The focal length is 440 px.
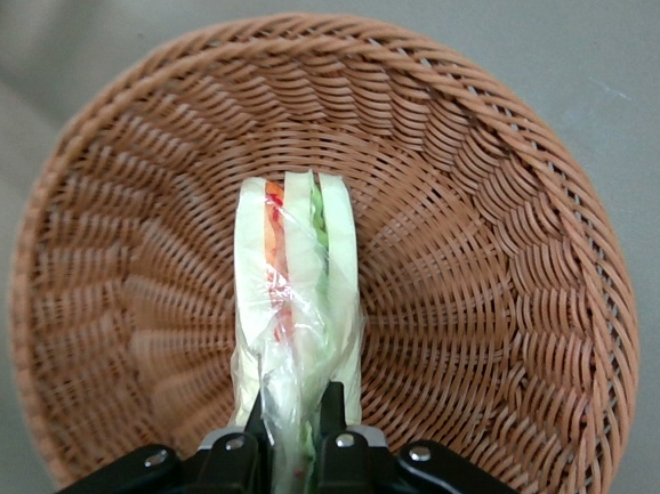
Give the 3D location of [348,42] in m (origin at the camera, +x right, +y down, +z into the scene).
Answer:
(0.008, -0.084, 0.181)

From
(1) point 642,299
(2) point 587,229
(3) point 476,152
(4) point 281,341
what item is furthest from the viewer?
(1) point 642,299

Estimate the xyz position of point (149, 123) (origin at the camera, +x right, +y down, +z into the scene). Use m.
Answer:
(-0.090, -0.061, 0.219)

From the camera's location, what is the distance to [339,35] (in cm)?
18.5

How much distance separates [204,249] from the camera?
0.820 ft

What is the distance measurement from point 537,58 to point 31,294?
0.29m

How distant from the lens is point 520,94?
22.6cm

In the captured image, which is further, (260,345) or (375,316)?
(375,316)

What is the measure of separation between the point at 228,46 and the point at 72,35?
0.484 ft

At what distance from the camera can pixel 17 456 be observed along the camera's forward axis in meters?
0.31

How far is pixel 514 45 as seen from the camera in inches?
8.86

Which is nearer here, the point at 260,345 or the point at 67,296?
the point at 260,345

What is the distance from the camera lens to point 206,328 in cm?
25.5

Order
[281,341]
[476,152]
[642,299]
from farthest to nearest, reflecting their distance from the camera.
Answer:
1. [642,299]
2. [476,152]
3. [281,341]

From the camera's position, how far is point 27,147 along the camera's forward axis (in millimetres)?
285

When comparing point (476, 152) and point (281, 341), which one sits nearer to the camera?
point (281, 341)

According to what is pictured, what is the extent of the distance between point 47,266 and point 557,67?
0.924 ft

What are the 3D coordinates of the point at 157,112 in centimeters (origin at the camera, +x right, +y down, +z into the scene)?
(-8.4, -6.6, 21.4)

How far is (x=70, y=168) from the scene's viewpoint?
217 millimetres

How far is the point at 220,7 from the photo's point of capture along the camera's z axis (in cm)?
25.3

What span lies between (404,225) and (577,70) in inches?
4.57

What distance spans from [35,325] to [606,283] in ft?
0.89

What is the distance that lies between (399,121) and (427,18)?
0.220ft
